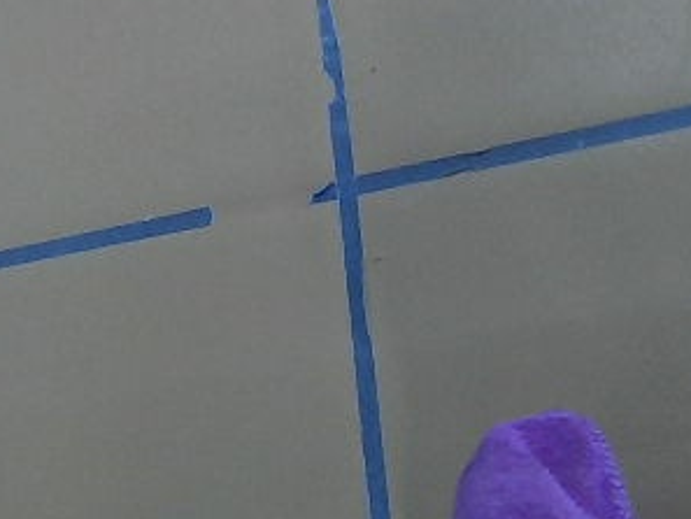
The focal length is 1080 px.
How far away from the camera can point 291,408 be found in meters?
0.507

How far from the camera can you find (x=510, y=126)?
0.499 metres

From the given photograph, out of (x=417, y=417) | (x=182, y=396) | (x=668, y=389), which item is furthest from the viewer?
(x=182, y=396)

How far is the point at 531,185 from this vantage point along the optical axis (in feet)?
1.612

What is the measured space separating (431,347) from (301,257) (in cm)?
7.9

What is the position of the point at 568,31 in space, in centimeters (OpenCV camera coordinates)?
(10.5, -10.7, 50.0)

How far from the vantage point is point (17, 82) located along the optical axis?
597 mm

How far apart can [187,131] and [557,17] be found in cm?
19.6

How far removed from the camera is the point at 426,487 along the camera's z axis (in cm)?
47.9

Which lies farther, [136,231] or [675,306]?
[136,231]

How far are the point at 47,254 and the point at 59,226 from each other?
0.052 ft

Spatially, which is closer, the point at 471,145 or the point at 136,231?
the point at 471,145

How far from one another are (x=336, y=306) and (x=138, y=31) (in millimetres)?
193

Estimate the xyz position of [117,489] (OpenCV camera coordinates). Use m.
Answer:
(-0.110, 0.111, 0.528)

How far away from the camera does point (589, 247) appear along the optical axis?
0.477 meters

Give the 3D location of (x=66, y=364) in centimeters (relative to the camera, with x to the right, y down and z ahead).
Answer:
(-14.2, 5.3, 55.1)

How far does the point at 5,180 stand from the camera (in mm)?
586

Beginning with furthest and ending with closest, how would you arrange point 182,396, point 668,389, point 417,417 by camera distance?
point 182,396, point 417,417, point 668,389

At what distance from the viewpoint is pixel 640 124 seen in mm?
480

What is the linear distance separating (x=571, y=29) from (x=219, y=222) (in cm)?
19.5

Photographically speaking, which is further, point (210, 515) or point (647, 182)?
point (210, 515)

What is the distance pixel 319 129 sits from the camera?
0.531 meters

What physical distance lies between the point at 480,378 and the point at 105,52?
27.1 centimetres
